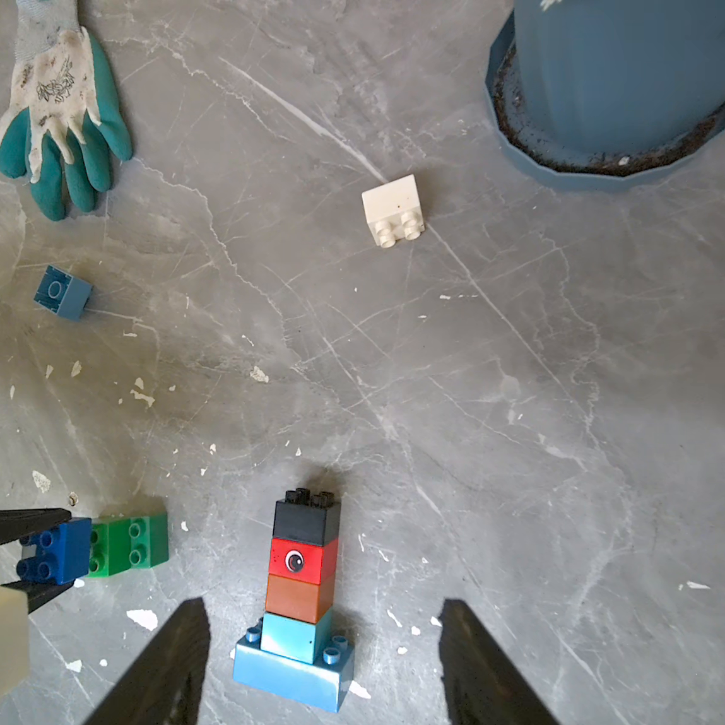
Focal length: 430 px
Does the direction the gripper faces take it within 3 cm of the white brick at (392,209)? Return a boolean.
false
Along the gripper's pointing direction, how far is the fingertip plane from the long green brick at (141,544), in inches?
6 in
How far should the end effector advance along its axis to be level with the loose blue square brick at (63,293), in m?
0.27 m
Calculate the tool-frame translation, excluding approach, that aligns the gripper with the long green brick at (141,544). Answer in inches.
5 in left; 5 in down
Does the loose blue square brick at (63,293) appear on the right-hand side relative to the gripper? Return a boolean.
false
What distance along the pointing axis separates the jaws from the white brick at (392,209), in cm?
21 cm
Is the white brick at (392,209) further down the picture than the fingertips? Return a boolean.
false
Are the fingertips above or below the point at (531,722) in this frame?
above
